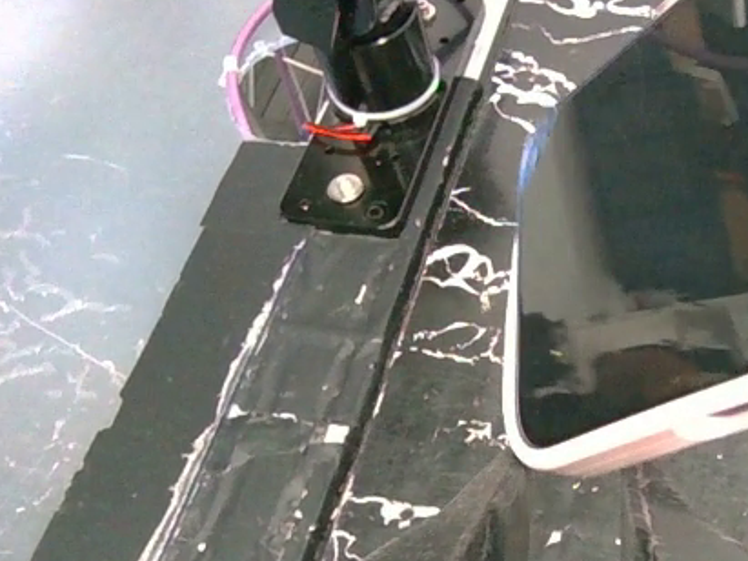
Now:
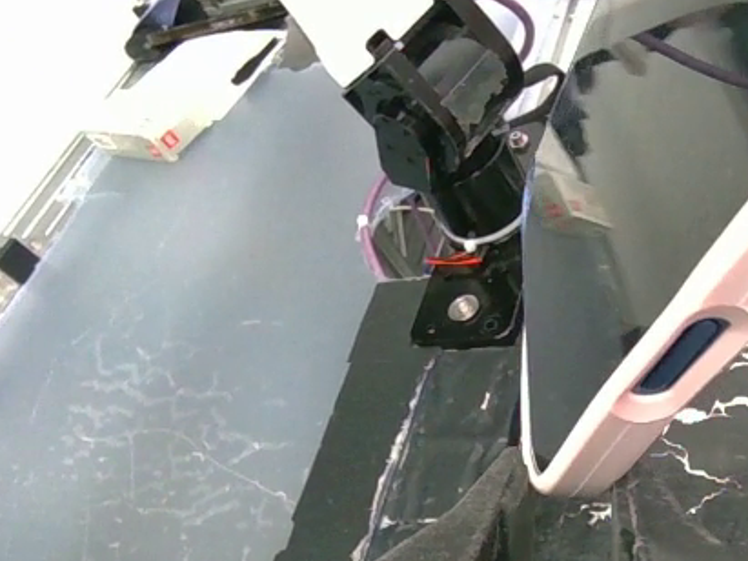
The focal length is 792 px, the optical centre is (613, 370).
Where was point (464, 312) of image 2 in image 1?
[346, 193]
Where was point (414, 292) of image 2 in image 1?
[285, 159]
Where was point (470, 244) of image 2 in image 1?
[360, 118]
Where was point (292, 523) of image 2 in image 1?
[120, 399]
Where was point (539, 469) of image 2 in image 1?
moved
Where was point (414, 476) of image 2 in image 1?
[271, 365]
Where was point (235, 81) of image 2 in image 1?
out of view
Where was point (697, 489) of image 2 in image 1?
hidden
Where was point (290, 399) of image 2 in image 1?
[124, 257]
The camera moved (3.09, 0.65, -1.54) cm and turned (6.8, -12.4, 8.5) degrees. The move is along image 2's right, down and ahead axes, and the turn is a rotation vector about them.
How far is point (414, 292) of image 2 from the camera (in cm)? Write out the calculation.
Match in image 1: (285, 159)
Lens distortion: small
With the camera's turn undone = (285, 159) rotated by (-6.8, 12.4, -8.5) degrees = (458, 301)
Disparity in x = 458 − 414 = 44 px
Pixels from centre = 458 − 613 = -155 px
Depth = (focal length × move right − pixels from centre × move ahead) / disparity = (792 × 3.09 − (-155) × (-1.54)) / 44 = (2447.28 − 238.7) / 44 = 2208.58 / 44 = 50.2 cm
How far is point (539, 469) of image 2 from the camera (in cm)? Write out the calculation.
Match in image 1: it moved, so can't triangulate
Depth ≈ 12.7 cm
